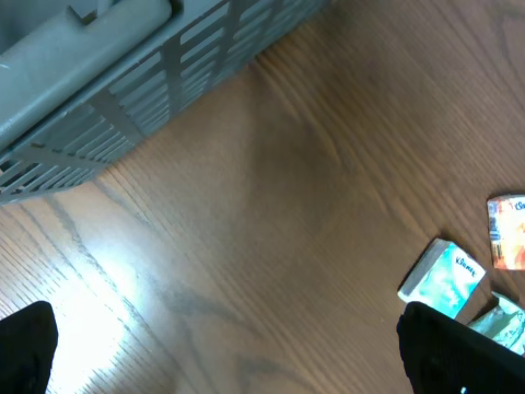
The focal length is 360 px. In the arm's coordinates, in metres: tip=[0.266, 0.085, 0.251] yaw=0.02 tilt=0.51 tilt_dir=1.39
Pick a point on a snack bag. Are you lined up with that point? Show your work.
Snack bag: pixel (520, 212)
Spot straight below the gripper: (194, 242)
Offset right in the image ≈ 0.326 m
Offset up in the image ≈ 0.031 m
Image right, in the arm's axes = (cos(yaw), sin(yaw)) = (cos(0.02), sin(0.02)) = (1.000, 0.020)
Image up, in the arm's axes = (-sin(yaw), cos(yaw)) = (-0.020, 1.000)
Move = offset right × image right + offset up × image up = 0.326 × (1.000, 0.020) + 0.031 × (-0.020, 1.000) = (0.325, 0.038) m
Goal = tip + move = (0.266, 0.085) + (0.325, 0.038) = (0.591, 0.123) m
Length of the move = √(0.325² + 0.038²) = 0.327 m
Lined up (within 0.02 m)? 0.327 ≥ 0.02, so no
